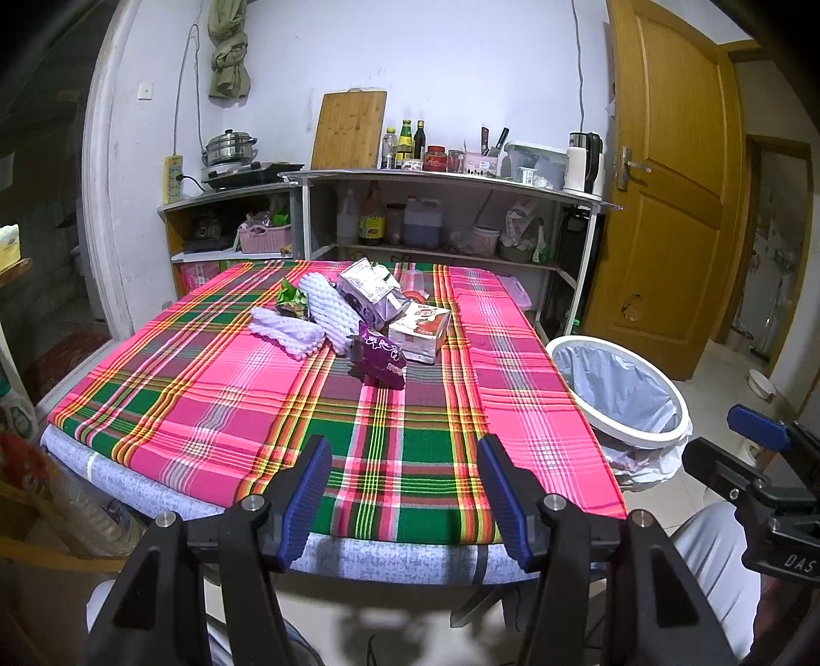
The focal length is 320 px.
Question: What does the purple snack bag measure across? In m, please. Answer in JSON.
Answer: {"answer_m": 0.035}

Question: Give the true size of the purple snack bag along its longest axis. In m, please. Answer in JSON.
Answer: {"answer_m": 0.054}

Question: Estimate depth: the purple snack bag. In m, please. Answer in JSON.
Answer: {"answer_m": 0.269}

